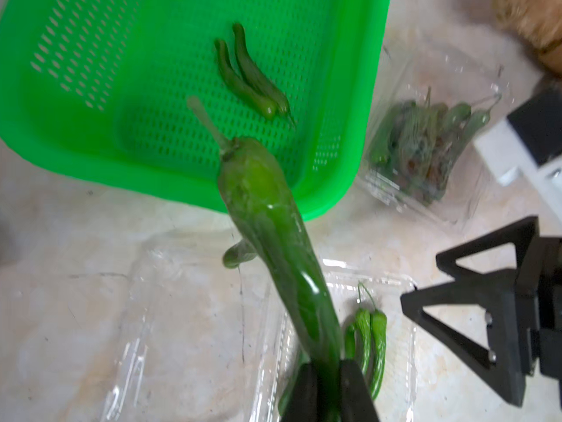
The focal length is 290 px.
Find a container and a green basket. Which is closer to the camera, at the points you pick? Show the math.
Container: at (427, 175), depth ≈ 33.2 cm
Green basket: at (100, 55), depth ≈ 26.2 cm
Comparison: 26.2 < 33.2
Closer: green basket
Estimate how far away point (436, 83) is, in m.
0.374
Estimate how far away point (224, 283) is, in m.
0.291
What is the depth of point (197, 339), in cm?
27.9
